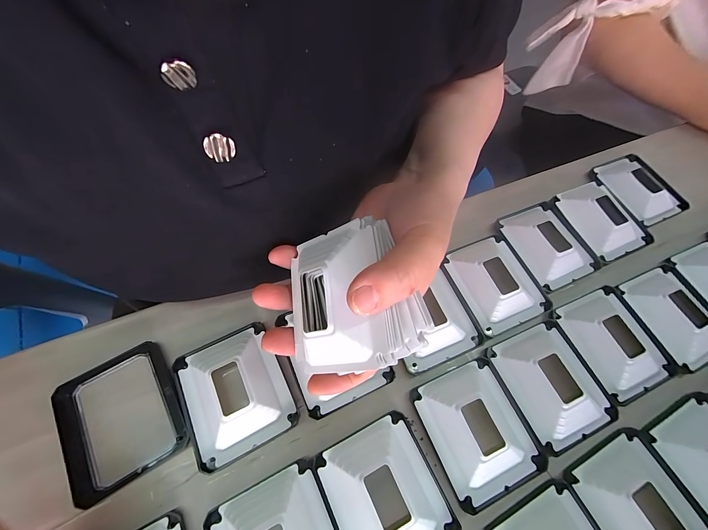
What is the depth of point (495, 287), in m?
0.248
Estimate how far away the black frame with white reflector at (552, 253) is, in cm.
27.6
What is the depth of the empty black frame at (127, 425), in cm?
20.3
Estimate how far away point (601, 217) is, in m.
0.282
